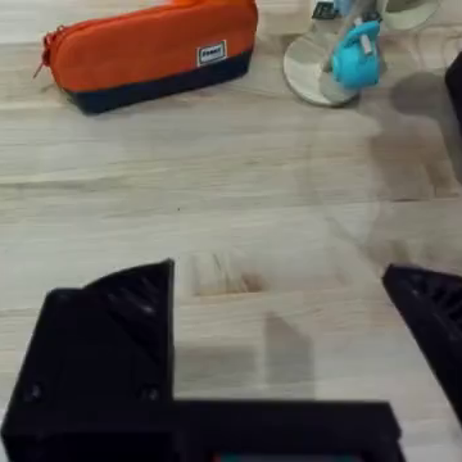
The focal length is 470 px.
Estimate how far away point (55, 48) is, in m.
0.479
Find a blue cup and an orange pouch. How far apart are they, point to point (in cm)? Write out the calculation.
Blue cup: pixel (354, 64), depth ~ 48.6 cm
Orange pouch: pixel (149, 53), depth ~ 49.5 cm
Gap across the image ~ 21.4 cm
Depth gap = 49.5 - 48.6 = 0.9 cm
Distance = sqrt(gap across the image**2 + depth gap**2) = sqrt(21.4**2 + 0.9**2) = 21.4 cm
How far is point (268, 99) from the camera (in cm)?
56.2
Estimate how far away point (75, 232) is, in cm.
50.1
